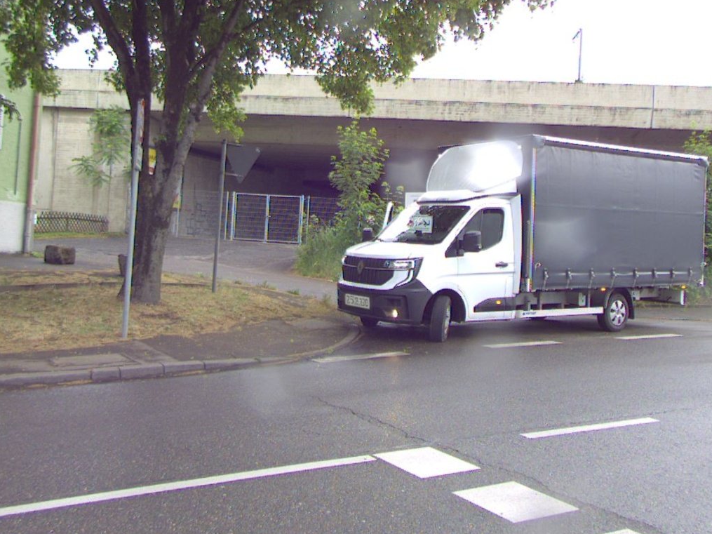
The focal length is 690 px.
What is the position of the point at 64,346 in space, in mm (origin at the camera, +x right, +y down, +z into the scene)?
(-3596, 947, 8260)

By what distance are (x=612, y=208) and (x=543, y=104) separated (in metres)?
18.3

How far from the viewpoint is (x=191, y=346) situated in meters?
8.63

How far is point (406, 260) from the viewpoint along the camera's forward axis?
417 inches

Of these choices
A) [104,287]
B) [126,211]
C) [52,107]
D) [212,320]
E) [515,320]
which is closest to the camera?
[126,211]

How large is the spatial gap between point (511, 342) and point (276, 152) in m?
30.2

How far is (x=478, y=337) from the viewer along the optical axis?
11.1 metres

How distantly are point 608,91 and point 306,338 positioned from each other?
24.2 m

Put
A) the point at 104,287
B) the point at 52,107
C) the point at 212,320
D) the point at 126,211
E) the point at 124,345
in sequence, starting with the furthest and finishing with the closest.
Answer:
the point at 52,107 → the point at 104,287 → the point at 212,320 → the point at 126,211 → the point at 124,345

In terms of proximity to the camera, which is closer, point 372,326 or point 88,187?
point 372,326

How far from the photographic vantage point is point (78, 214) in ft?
102

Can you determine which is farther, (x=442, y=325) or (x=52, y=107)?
(x=52, y=107)

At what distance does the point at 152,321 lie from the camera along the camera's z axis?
985cm

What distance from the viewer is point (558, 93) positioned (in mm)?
29877

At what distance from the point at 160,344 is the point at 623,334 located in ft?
25.1

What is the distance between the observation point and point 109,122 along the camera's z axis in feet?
99.5

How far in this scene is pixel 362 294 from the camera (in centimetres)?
1079

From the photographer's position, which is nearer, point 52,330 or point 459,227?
point 52,330

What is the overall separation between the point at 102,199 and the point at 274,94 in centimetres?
929

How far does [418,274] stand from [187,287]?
14.1 ft

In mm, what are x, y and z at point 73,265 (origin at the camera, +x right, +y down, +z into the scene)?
(-6090, -24, 14323)

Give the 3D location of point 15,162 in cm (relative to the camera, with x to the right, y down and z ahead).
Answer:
(-885, -258, 1702)

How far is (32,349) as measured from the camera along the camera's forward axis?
7992 mm
